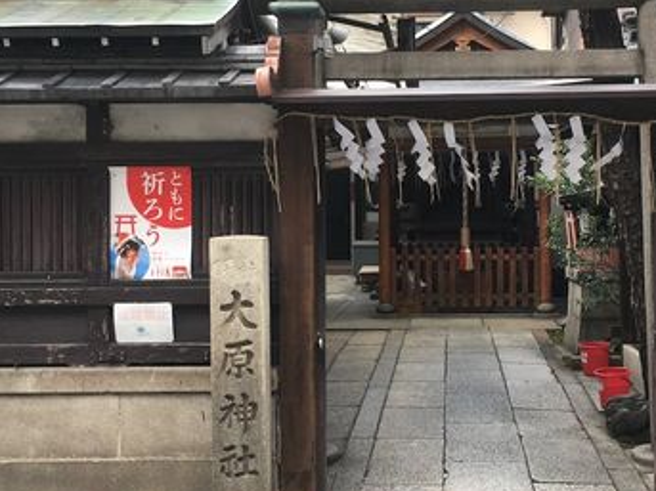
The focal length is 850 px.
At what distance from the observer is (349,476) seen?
23.6 ft

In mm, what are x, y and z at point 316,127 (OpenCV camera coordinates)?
(-82, -880, 6289)

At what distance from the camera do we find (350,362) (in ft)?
37.7

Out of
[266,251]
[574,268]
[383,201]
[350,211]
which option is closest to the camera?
[266,251]

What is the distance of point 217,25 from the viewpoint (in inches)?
235

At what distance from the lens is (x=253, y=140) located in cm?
621

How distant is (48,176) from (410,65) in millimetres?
2788

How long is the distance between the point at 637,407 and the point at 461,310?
24.4 ft

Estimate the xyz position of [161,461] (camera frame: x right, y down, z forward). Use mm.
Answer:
(-1204, 1570, 6357)

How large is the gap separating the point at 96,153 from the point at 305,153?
59.7 inches

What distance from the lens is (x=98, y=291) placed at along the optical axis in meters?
6.34

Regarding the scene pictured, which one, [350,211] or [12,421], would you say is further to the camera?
[350,211]

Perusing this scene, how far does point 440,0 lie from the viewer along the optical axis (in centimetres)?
645

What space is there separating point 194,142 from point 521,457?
3946 millimetres

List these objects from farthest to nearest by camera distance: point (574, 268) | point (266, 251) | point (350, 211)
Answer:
point (350, 211) → point (574, 268) → point (266, 251)

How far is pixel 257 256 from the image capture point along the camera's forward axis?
5.89m

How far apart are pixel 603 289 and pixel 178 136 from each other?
664 cm

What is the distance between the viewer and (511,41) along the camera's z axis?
14.5 meters

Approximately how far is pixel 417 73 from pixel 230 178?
1580mm

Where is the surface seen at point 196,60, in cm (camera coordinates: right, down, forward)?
(-95, -134, 618)

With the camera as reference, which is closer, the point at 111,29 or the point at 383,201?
the point at 111,29

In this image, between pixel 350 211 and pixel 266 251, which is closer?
pixel 266 251

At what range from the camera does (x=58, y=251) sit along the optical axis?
6.43 metres
